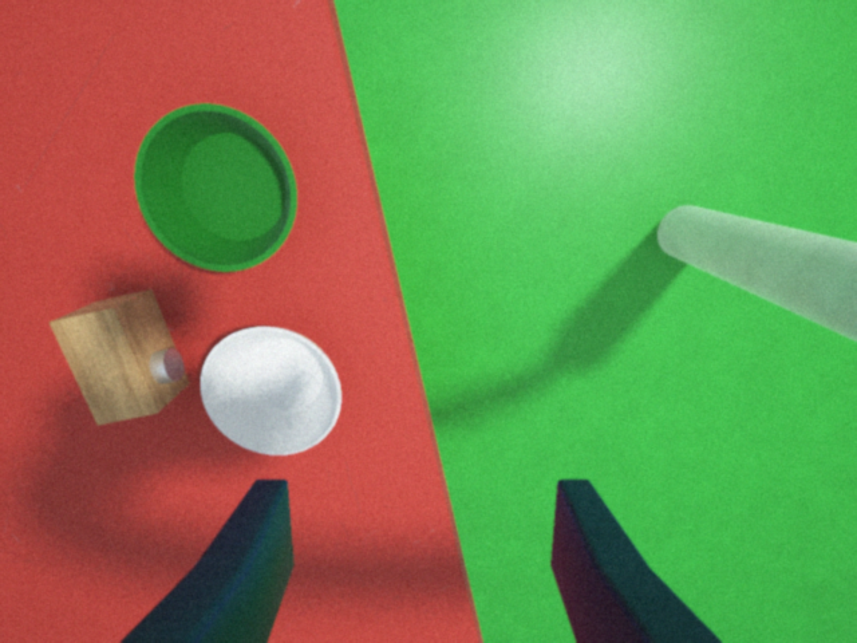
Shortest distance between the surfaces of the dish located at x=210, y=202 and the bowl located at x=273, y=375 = 3 cm
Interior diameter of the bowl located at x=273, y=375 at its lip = 8 cm
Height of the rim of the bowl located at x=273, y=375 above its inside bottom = 3 cm
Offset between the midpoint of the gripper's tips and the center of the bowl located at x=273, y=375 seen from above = 11 cm
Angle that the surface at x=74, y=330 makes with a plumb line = 90°
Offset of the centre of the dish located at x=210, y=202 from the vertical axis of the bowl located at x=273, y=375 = 11 cm
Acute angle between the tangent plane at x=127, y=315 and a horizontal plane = 90°
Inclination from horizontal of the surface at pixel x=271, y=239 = 66°
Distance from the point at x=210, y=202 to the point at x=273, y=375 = 11 cm
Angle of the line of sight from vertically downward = 18°
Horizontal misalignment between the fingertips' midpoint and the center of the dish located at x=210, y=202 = 12 cm
